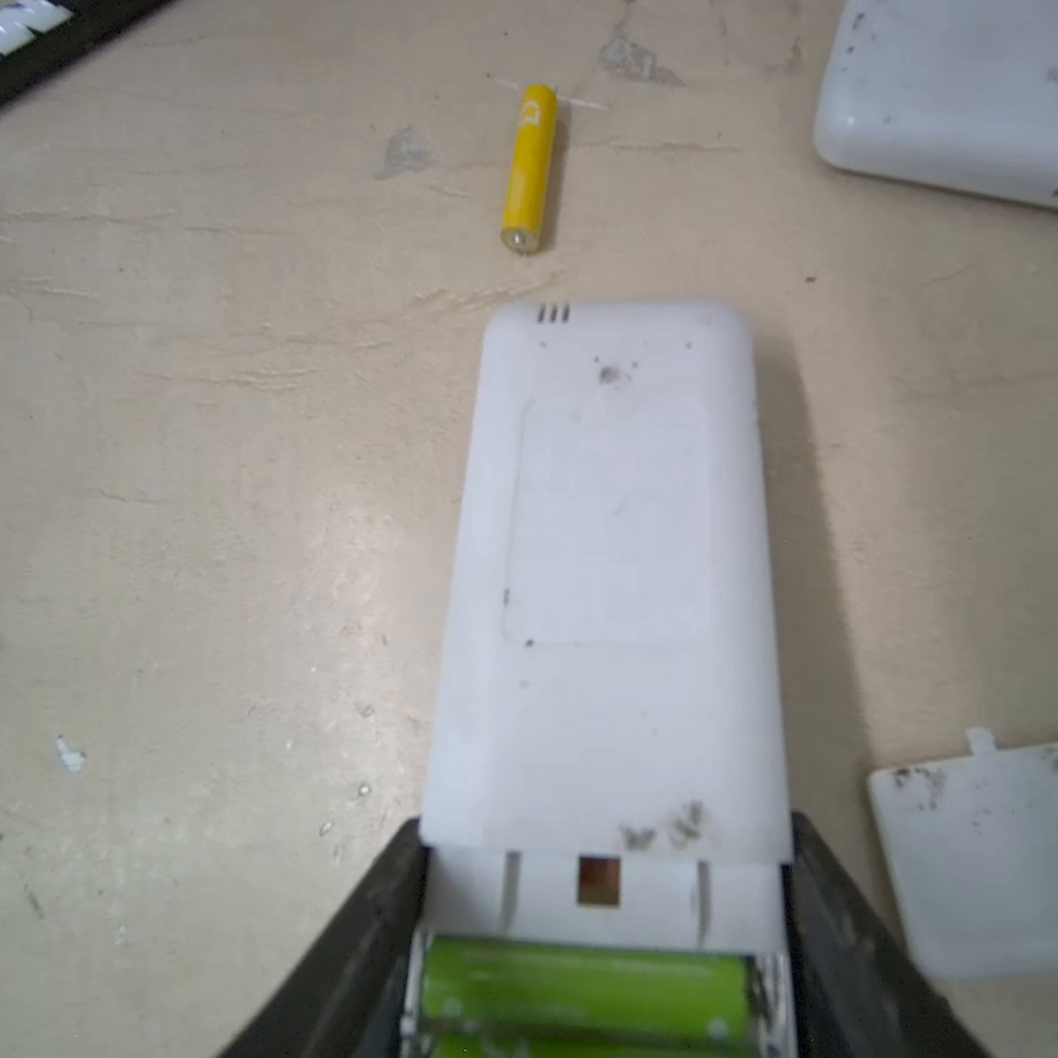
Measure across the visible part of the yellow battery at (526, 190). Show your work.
True size: about 4.5 cm
Opposite edges: (518, 252), (542, 85)
Size in pixels = sqrt((542 - 518)^2 + (252 - 85)^2) = 169 px
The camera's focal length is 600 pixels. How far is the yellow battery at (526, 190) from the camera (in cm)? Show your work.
Distance from the camera = focal length * true size / size in pixels = 600 * 4.5 / 169 = 16.0 cm
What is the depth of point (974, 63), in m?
0.139
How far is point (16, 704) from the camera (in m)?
0.144
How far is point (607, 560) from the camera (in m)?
0.097
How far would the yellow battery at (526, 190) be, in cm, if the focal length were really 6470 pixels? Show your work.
Distance from the camera = focal length * true size / size in pixels = 6470 * 4.5 / 169 = 172.3 cm
